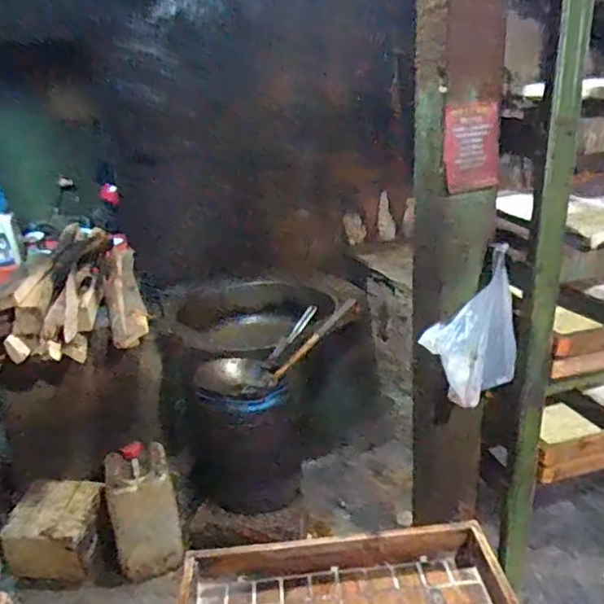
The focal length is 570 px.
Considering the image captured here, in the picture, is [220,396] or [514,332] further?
[220,396]

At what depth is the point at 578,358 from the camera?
1460mm

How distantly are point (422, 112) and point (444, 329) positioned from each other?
21.24 inches

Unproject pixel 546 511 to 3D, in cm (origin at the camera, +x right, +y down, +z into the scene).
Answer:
(97.2, 83.3, 225.1)

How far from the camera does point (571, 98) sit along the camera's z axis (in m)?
1.206

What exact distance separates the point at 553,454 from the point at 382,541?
719 millimetres

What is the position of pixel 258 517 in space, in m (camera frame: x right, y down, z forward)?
(-0.164, 0.810, 2.130)

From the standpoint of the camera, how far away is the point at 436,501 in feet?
5.696

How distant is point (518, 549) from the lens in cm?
163.8

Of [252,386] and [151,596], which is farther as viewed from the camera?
[252,386]

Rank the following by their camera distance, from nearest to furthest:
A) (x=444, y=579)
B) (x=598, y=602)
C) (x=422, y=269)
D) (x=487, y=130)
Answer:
(x=444, y=579) → (x=487, y=130) → (x=422, y=269) → (x=598, y=602)

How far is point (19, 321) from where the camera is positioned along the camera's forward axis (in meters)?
1.695

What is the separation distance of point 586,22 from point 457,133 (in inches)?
12.99

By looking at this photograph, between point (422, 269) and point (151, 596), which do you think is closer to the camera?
point (422, 269)

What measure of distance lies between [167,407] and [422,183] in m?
1.486

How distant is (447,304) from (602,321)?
1.389ft

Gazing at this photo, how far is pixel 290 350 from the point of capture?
226.8 cm

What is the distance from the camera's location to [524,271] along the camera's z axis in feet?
4.599

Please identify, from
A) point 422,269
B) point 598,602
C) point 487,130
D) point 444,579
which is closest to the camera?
point 444,579

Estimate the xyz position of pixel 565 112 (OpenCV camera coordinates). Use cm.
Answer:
(56.5, -40.6, 121.6)

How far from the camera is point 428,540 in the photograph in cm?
108.2

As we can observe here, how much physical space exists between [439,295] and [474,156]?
0.363m

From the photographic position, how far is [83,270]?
89.72 inches
